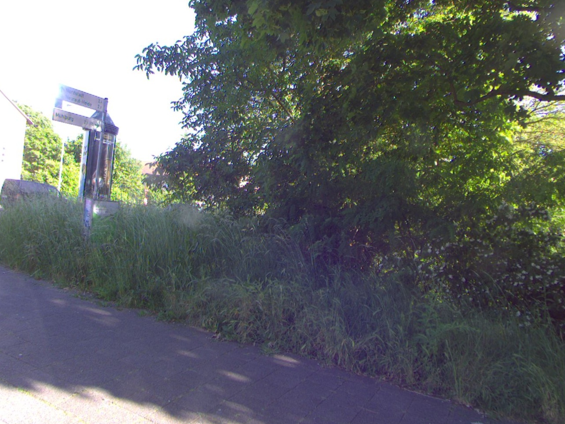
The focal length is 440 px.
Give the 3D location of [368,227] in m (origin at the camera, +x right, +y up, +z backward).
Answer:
(1.66, -0.30, -8.74)

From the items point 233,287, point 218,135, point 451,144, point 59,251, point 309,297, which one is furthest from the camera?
point 451,144

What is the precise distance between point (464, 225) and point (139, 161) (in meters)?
42.3

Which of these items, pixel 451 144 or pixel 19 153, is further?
pixel 19 153

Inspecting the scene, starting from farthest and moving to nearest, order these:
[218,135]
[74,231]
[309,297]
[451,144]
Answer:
[451,144], [218,135], [74,231], [309,297]

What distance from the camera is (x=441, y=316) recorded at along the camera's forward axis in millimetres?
5325

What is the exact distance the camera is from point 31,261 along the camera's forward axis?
690 centimetres

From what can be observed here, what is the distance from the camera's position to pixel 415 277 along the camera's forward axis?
6.61m

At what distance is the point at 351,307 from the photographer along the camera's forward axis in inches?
222

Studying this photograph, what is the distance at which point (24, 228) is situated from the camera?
7.31 metres

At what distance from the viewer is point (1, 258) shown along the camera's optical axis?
24.0 ft

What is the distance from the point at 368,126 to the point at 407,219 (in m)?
2.11

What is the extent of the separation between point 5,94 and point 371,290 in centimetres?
4072

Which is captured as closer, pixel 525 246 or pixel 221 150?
pixel 525 246

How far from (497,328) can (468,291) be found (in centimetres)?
149

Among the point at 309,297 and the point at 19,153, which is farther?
the point at 19,153

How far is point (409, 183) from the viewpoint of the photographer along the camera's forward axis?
702 cm

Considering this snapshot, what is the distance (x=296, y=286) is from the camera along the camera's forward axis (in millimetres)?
6201

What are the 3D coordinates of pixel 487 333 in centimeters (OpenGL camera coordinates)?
(216, -124, -483)

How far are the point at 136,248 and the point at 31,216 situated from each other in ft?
11.3

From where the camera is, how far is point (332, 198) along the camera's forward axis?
8.09 metres

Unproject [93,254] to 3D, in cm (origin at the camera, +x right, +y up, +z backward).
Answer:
(-288, -62, -641)

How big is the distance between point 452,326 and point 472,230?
319cm
